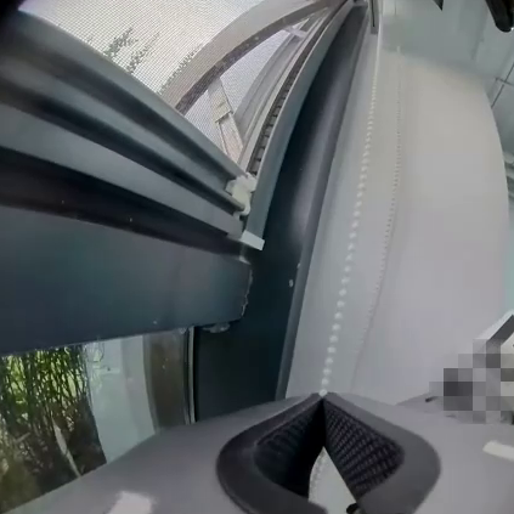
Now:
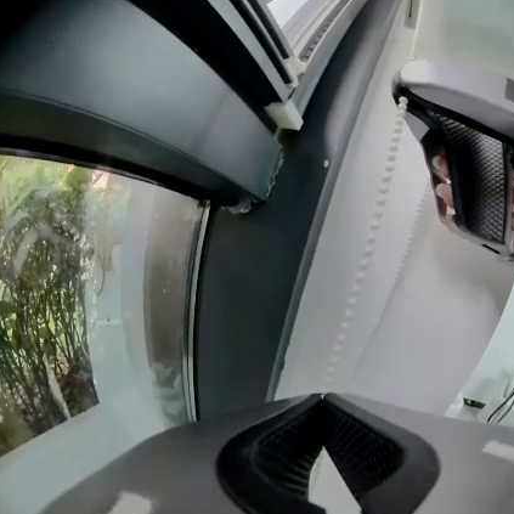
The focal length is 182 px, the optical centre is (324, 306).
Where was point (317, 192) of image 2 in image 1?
[286, 312]
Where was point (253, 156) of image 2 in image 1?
[222, 291]
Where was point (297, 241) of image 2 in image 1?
[273, 355]
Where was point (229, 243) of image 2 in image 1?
[216, 350]
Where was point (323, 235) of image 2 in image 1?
[299, 338]
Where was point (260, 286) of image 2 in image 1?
[248, 389]
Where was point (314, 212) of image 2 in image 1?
[285, 330]
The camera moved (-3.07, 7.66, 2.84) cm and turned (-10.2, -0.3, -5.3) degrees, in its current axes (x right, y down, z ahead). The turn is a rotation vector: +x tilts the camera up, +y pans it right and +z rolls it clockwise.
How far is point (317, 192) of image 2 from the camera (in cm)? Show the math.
Match in image 1: (286, 312)
Lens distortion: too large to triangulate
Estimated depth ≈ 15.5 cm
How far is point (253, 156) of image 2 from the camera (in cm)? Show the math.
Match in image 1: (222, 291)
Lens distortion: too large to triangulate
Estimated depth ≈ 12.2 cm
